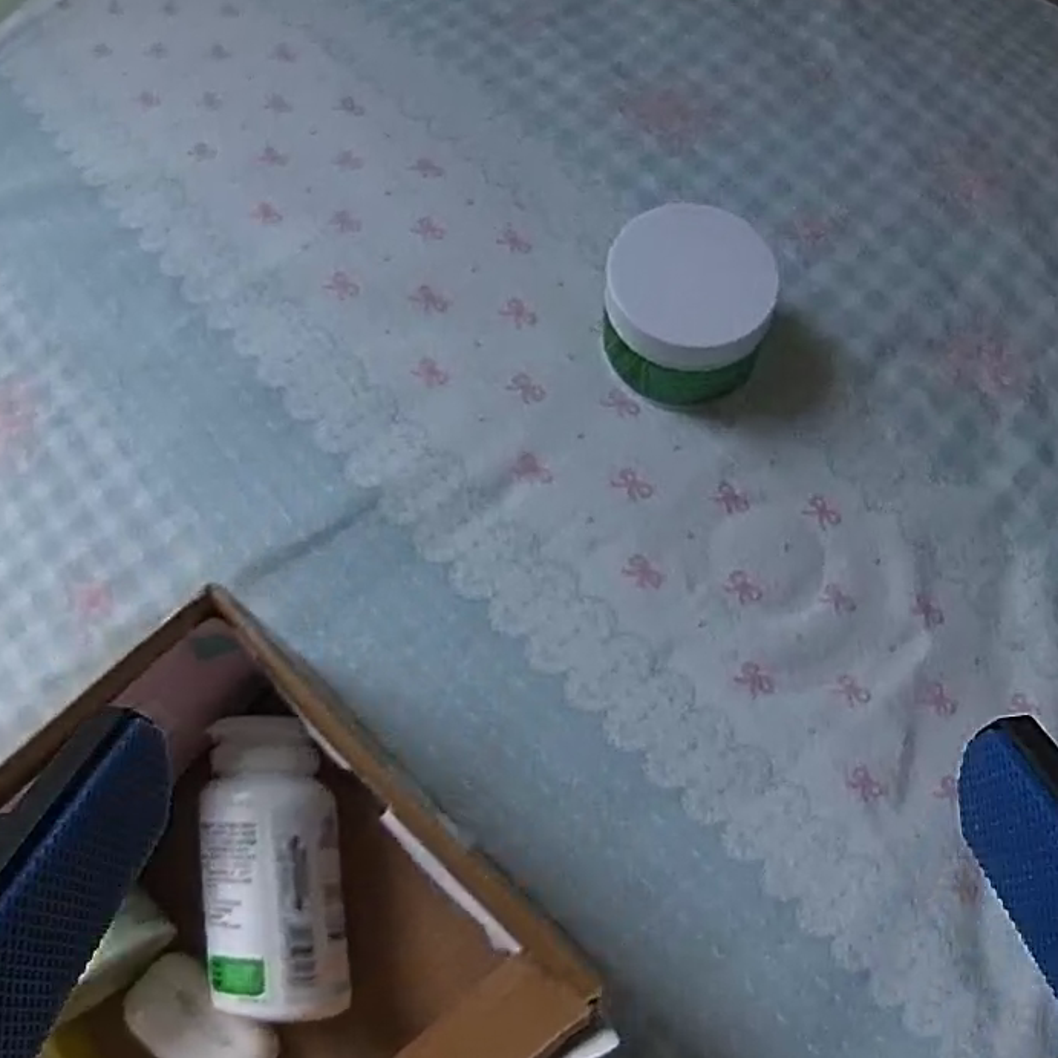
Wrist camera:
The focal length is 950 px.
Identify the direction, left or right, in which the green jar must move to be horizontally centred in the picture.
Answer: Left
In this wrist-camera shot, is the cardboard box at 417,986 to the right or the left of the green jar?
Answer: Left
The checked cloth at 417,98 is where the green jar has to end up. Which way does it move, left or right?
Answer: Left
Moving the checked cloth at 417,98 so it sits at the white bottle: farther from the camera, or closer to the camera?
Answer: Closer
